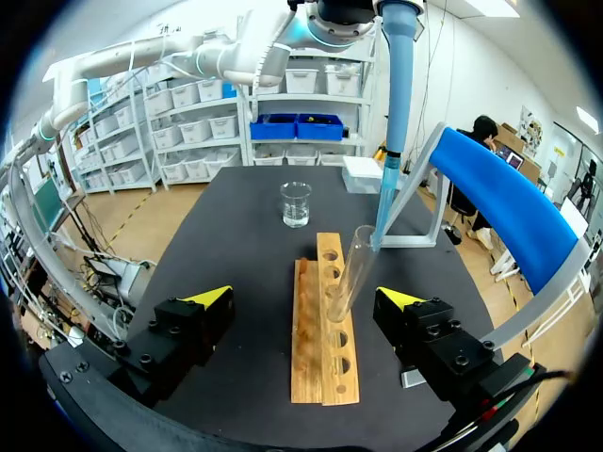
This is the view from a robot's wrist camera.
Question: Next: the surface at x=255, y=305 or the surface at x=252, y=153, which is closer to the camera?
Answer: the surface at x=255, y=305

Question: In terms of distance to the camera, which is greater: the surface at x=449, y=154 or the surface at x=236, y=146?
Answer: the surface at x=236, y=146

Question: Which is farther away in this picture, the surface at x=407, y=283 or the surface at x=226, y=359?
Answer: the surface at x=407, y=283

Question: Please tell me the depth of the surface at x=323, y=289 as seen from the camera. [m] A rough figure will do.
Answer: 0.23 m

